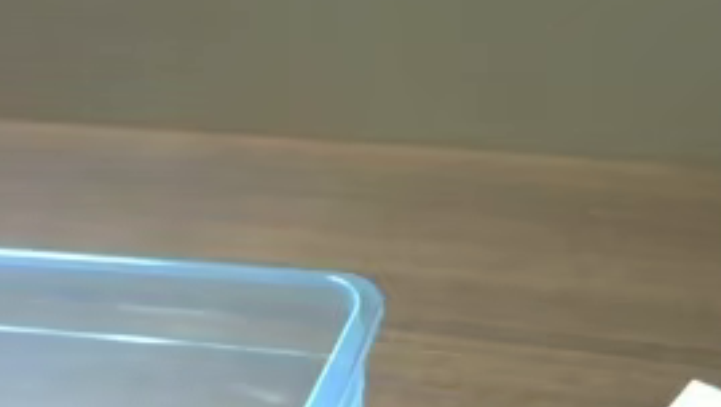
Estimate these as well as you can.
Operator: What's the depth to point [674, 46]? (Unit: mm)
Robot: It's roughly 563 millimeters from the lens.
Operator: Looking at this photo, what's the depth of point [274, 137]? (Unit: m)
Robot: It's about 0.70 meters away.
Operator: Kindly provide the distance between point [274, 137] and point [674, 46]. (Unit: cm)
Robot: ~31 centimeters
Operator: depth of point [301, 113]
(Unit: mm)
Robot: Looks like 682 millimeters.
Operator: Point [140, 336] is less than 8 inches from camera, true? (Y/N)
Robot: N
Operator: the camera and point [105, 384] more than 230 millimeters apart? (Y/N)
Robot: Y
